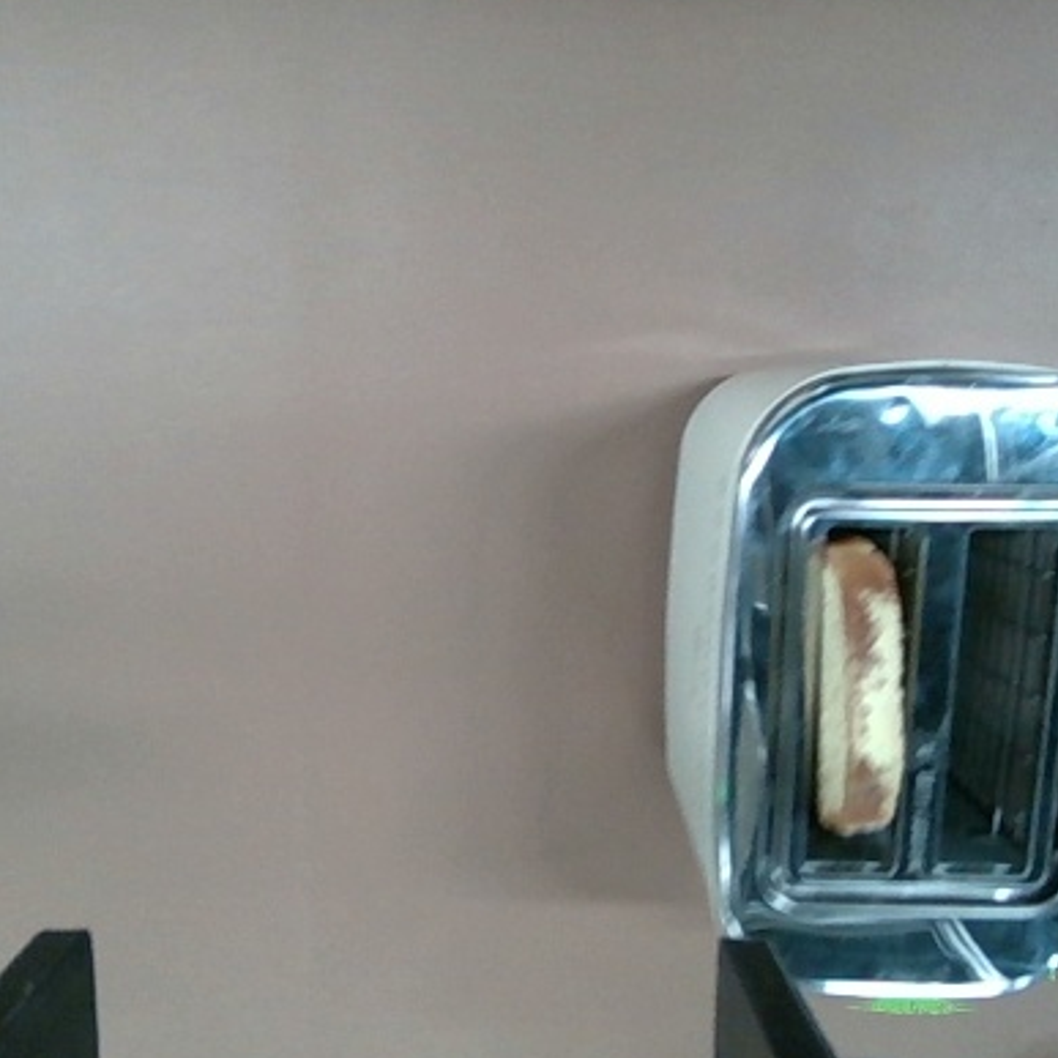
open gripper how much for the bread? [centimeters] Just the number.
3.2
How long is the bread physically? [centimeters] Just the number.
11.5
